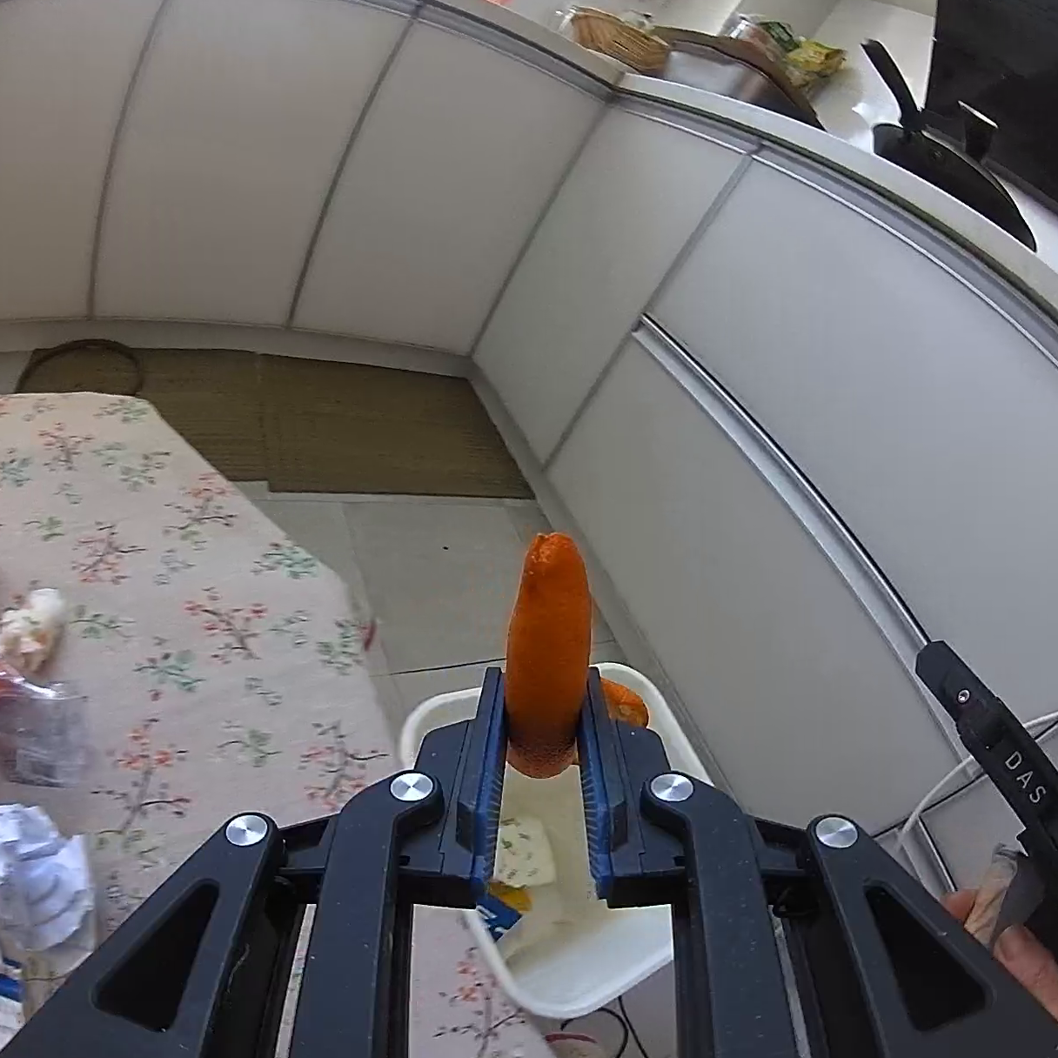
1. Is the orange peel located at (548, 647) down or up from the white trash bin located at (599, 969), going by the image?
Up.
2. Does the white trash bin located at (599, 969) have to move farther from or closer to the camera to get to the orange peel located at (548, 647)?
Closer.
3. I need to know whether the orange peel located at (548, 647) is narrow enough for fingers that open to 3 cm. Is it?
Yes.
